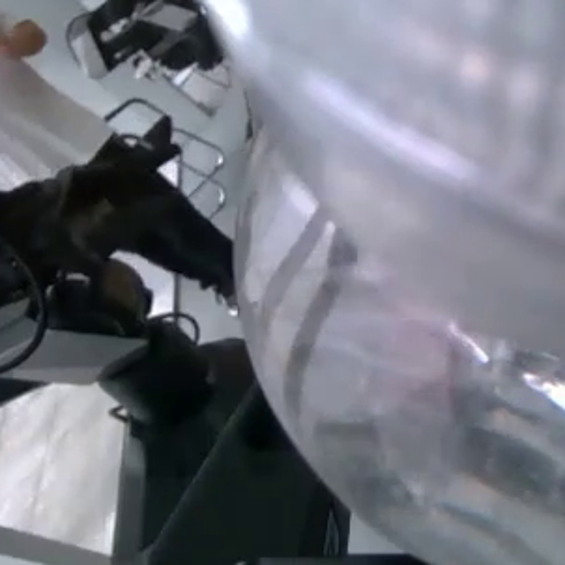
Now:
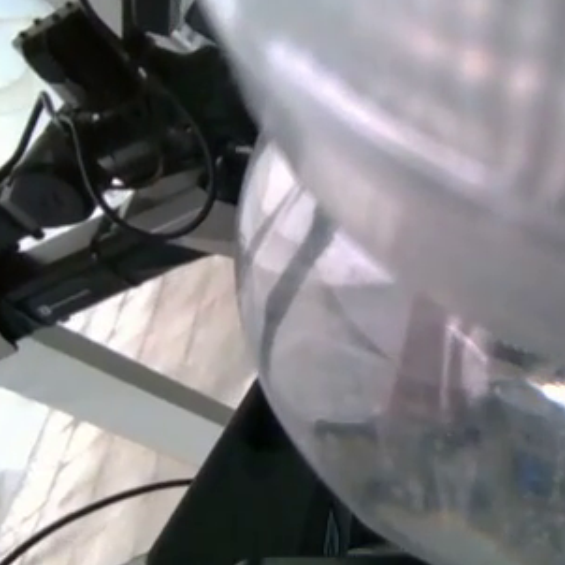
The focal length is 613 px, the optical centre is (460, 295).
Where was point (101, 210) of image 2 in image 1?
out of view
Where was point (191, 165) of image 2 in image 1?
[20, 296]
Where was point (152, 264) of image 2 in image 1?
out of view
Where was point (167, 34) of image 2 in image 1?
out of view
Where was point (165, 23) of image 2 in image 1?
out of view
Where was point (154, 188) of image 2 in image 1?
out of view
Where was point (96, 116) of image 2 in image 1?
out of view
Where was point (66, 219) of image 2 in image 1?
out of view
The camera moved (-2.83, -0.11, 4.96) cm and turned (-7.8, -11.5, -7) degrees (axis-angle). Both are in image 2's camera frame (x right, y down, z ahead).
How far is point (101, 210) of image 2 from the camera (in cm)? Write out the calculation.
Match in image 1: out of view, so can't triangulate
Estimated depth ≈ 48.2 cm
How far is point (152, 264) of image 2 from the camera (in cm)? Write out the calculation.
Match in image 1: out of view, so can't triangulate
Estimated depth ≈ 50.5 cm
